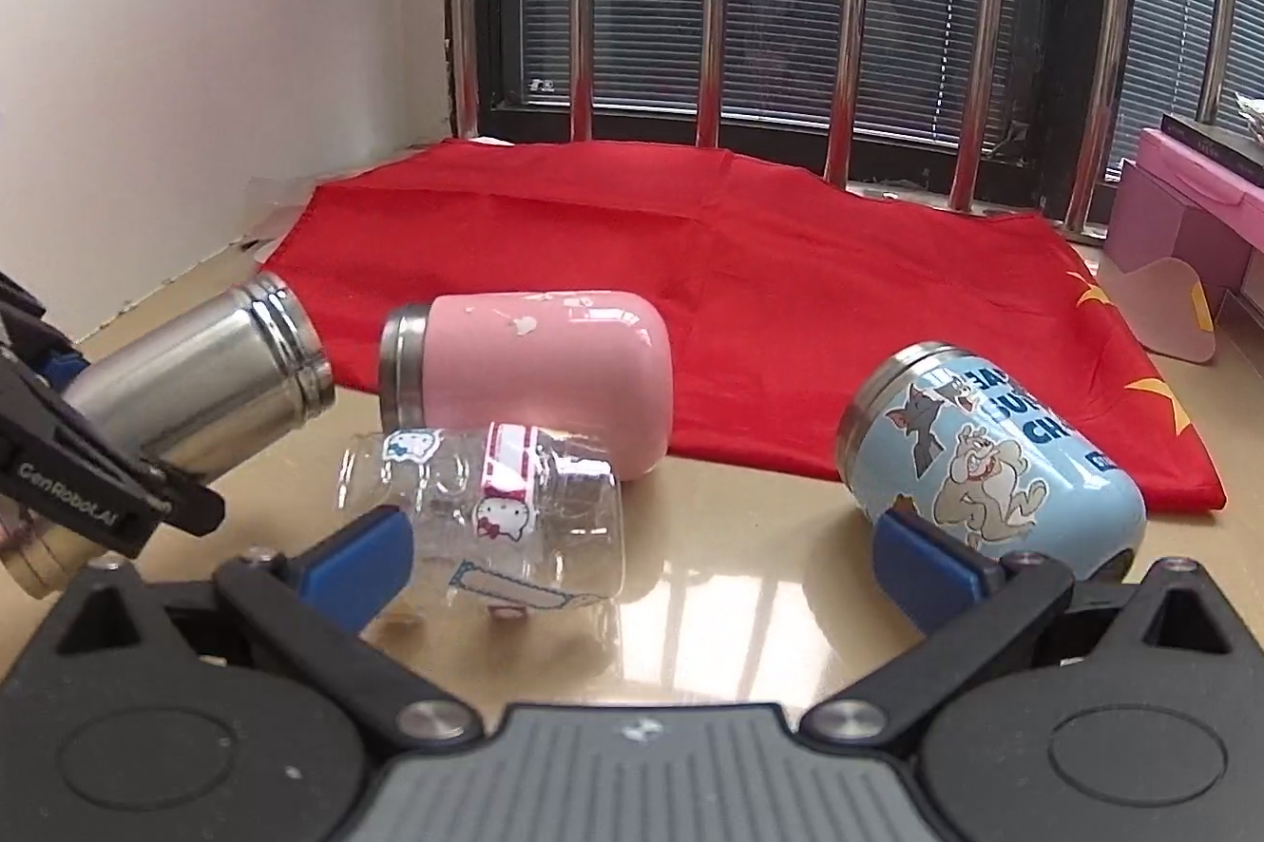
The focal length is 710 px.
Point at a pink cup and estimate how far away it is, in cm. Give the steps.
Position in the image: (565, 361)
Edges: (380, 379), (671, 386)
Apparent span = sqrt((671 - 380)^2 + (386 - 379)^2) = 291 px
True span ≈ 11.5 cm
Depth = focal length * true span / apparent span = 710 * 11.5 / 291 = 28.1 cm
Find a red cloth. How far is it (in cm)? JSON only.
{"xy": [782, 283], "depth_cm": 44.5}
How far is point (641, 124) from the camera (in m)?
0.723
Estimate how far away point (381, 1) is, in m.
0.715
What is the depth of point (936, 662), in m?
0.066
